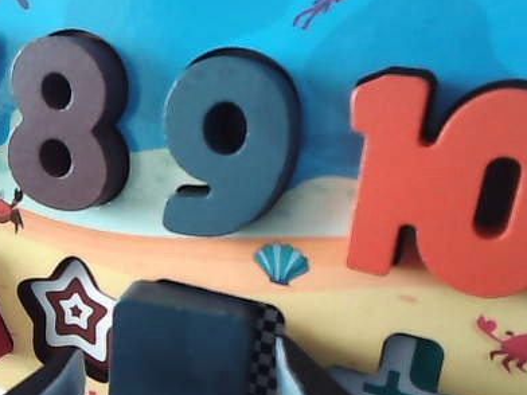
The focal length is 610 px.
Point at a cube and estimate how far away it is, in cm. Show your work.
Pixel: (184, 356)
Edges: (112, 345), (247, 370)
Apparent size = √((247 − 112)² + (370 − 345)²) = 137 px
Physical size ≈ 3.2 cm
Depth = focal length × physical size ÷ apparent size = 610 × 3.2 ÷ 137 = 14.2 cm
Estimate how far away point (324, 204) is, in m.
0.13
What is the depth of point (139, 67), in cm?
13.7
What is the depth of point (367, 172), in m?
0.12
